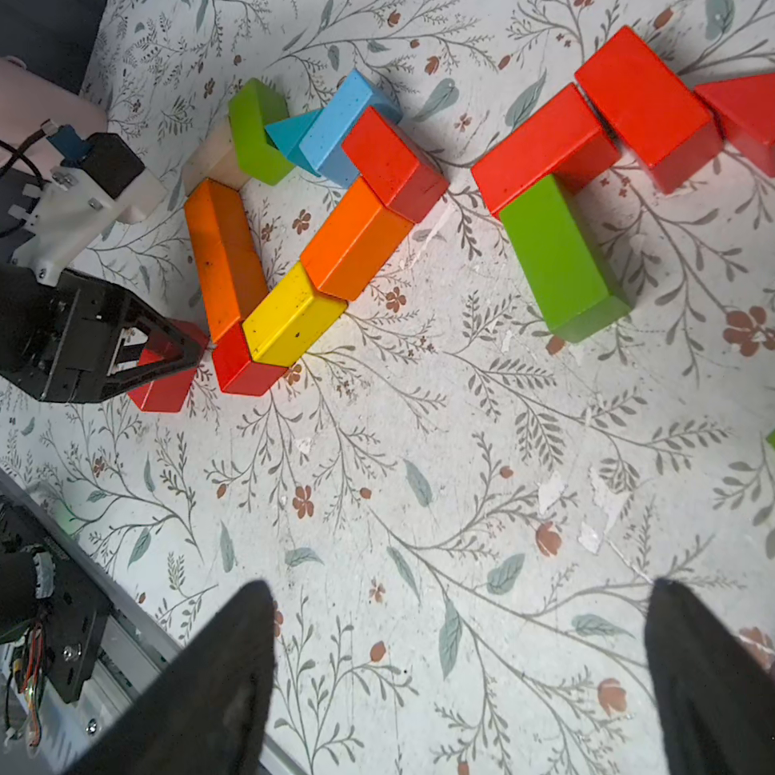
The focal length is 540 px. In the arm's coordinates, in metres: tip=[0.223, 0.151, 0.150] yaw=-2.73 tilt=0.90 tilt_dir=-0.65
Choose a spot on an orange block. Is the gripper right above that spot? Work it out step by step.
Orange block: at (360, 234)
Spot straight below the gripper: (658, 542)
Gap right in the image ≈ -0.137 m
Gap up in the image ≈ 0.139 m
Image right, in the arm's axes = (cos(yaw), sin(yaw)) = (cos(-2.73), sin(-2.73)) = (-0.916, -0.400)
Image up, in the arm's axes = (-sin(yaw), cos(yaw)) = (0.400, -0.916)
Move = gap right · image right + gap up · image up = -0.137 · (-0.916, -0.400) + 0.139 · (0.400, -0.916) = (0.181, -0.073) m
New position = tip + move = (0.223, 0.151) + (0.181, -0.073) = (0.404, 0.078) m
Distance to move = √(0.181² + (-0.073)²) = 0.195 m
Lined up (within 0.02 m)? 0.195 ≥ 0.02, so no
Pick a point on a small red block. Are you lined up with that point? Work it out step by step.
Small red block: at (771, 108)
Spot straight below the gripper: (658, 542)
Gap right in the image ≈ 0.059 m
Gap up in the image ≈ 0.141 m
Image right, in the arm's axes = (cos(yaw), sin(yaw)) = (cos(-2.73), sin(-2.73)) = (-0.916, -0.400)
Image up, in the arm's axes = (-sin(yaw), cos(yaw)) = (0.400, -0.916)
Move = gap right · image right + gap up · image up = 0.059 · (-0.916, -0.400) + 0.141 · (0.400, -0.916) = (0.002, -0.153) m
New position = tip + move = (0.223, 0.151) + (0.002, -0.153) = (0.225, -0.002) m
Distance to move = √(0.002² + (-0.153)²) = 0.153 m
Lined up (within 0.02 m)? 0.153 ≥ 0.02, so no
